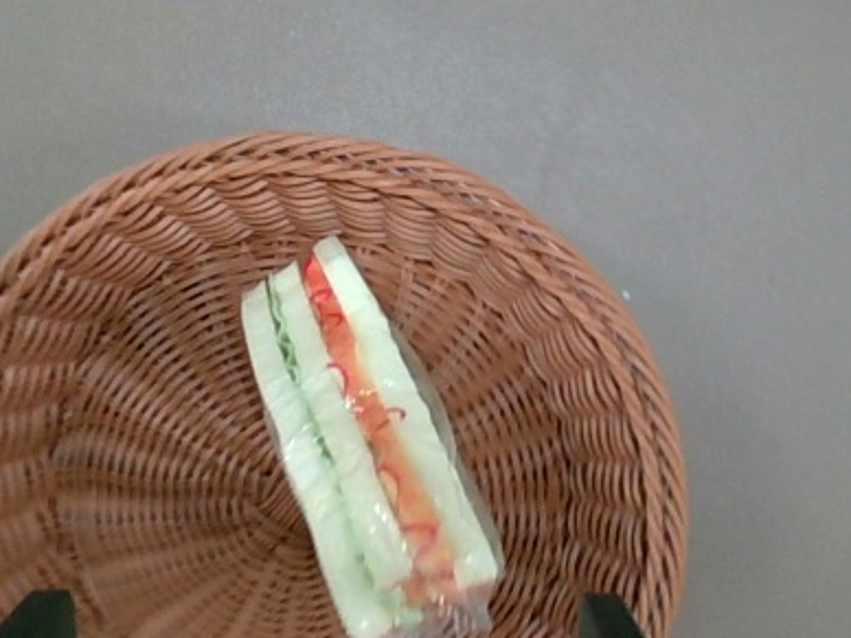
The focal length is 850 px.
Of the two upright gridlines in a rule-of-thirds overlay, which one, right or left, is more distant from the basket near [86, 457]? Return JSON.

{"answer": "right"}

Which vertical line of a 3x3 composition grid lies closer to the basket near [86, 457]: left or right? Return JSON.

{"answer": "left"}

